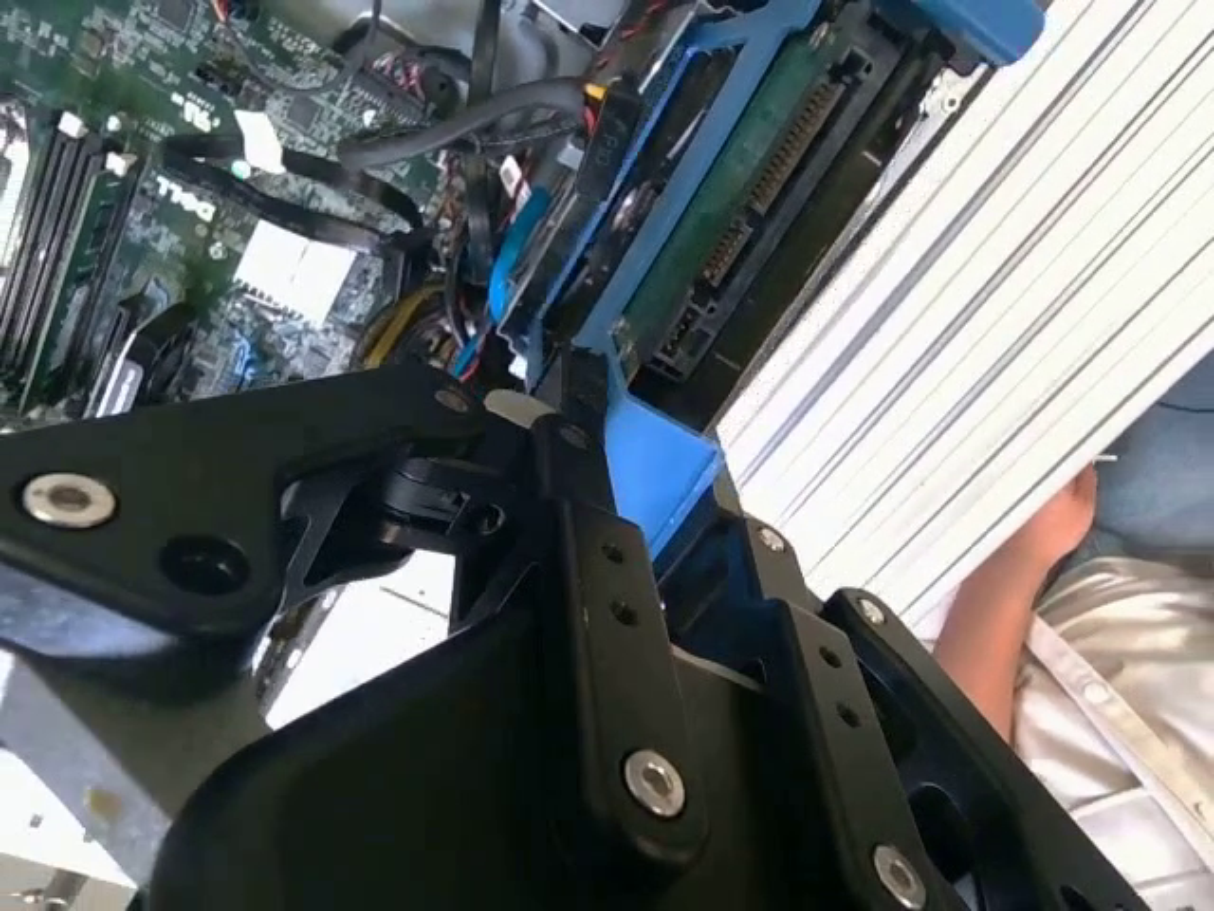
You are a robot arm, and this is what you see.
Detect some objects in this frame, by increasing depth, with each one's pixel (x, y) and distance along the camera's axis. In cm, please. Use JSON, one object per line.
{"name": "black cable", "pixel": [566, 95], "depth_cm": 16.4}
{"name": "black cable", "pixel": [312, 224], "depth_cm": 18.7}
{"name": "black cable", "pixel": [306, 166], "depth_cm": 23.6}
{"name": "black cable", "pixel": [480, 257], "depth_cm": 27.1}
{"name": "black cable", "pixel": [450, 298], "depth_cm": 30.3}
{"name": "black cable", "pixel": [412, 344], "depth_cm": 31.4}
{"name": "black cable", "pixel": [450, 61], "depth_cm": 31.7}
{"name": "green motherboard", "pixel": [91, 221], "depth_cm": 32.7}

